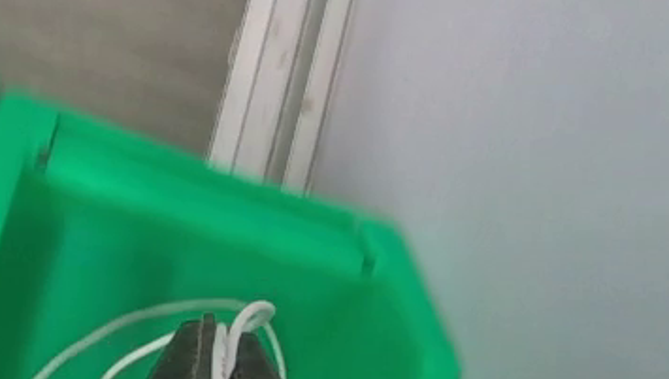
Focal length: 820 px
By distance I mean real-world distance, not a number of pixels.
Prompt: Quick check: how far is the spot at column 261, row 6 from the spot at column 319, row 315?
Response: 10.6 centimetres.

Prompt: Compute the depth of the spot at column 319, row 315 in camera coordinates.
Response: 24.7 centimetres.

Prompt: How much distance separates the camera from the spot at column 402, row 215?
Response: 24.8 centimetres.

Prompt: What's the camera's distance to the spot at column 261, row 6?
Response: 27.8 centimetres.

Prompt: Please determine how far apart the spot at column 436, row 236 and the spot at column 217, row 161 are.
Response: 7.8 centimetres.

Prompt: How far does the spot at column 206, row 112 sit from the spot at column 74, row 87?
Response: 4.3 centimetres.

